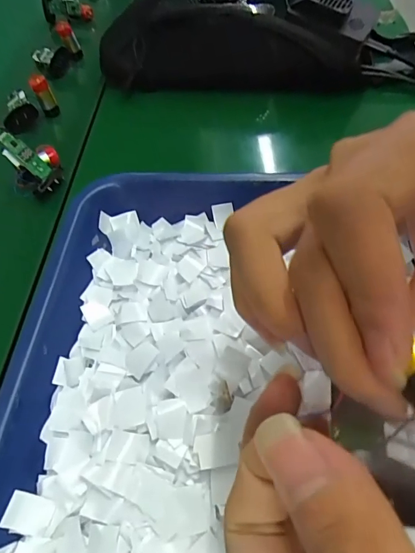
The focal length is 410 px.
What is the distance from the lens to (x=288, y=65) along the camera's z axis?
1.246 ft

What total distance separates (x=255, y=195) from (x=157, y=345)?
128 millimetres

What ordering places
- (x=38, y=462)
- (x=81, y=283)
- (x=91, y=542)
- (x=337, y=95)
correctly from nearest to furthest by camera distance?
(x=91, y=542) → (x=38, y=462) → (x=81, y=283) → (x=337, y=95)

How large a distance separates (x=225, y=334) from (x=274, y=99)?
0.919ft

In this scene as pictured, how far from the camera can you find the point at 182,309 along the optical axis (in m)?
0.251

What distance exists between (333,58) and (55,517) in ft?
1.341

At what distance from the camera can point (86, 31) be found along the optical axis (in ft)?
1.749

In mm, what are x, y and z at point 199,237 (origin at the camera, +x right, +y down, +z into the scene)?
(-6, -28, 288)

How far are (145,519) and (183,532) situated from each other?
0.019 meters

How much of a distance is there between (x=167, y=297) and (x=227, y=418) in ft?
0.274

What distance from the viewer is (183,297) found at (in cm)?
25.5

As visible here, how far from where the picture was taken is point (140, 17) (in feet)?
1.337

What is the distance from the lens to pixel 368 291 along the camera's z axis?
0.102 metres

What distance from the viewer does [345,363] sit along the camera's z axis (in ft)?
0.371

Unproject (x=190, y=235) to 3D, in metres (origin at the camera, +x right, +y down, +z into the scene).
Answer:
(-0.012, -0.029, 0.288)

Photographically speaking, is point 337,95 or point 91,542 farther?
point 337,95

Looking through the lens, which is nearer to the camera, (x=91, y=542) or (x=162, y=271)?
(x=91, y=542)

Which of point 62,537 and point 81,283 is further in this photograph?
point 81,283

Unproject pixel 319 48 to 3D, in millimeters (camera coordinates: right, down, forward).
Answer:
(103, -210, 367)

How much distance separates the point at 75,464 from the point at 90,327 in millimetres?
75

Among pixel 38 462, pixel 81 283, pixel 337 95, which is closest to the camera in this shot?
pixel 38 462

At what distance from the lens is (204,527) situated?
190 mm

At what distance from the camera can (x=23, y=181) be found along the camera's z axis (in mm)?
337
